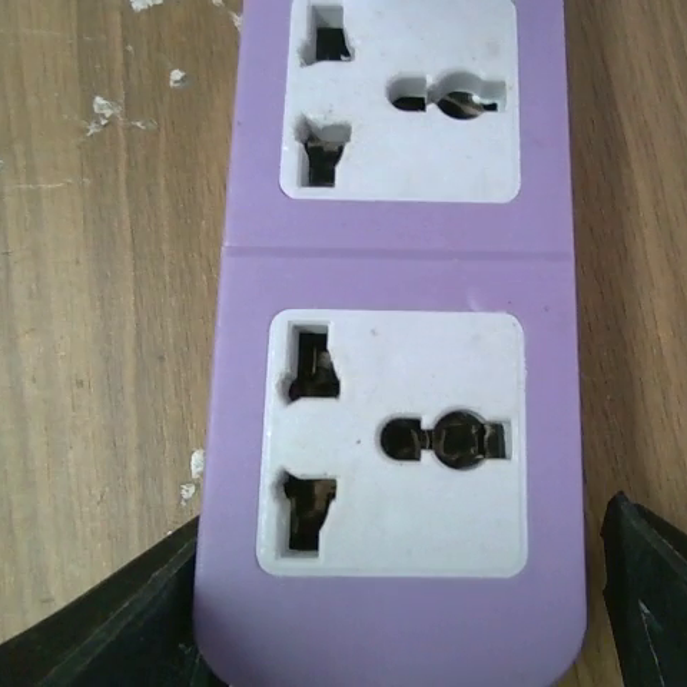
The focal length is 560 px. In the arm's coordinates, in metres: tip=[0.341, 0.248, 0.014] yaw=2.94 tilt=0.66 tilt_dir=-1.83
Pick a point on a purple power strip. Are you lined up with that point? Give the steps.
Purple power strip: pixel (288, 630)
Spot straight below the gripper: (425, 538)
Error right in the image ≈ -0.018 m
Error up in the image ≈ -0.007 m
Image right, in the arm's axes = (cos(yaw), sin(yaw)) = (cos(2.94), sin(2.94)) = (-0.980, 0.200)
Image up, in the arm's axes = (-sin(yaw), cos(yaw)) = (-0.200, -0.980)
Move = error right × image right + error up × image up = -0.018 × (-0.980, 0.200) + (-0.007) × (-0.200, -0.980) = (0.019, 0.003) m
New position = tip + move = (0.341, 0.248) + (0.019, 0.003) = (0.360, 0.251) m
Length of the move = √(0.019² + 0.003²) = 0.019 m
Lined up (within 0.02 m)? 0.019 < 0.02, so yes
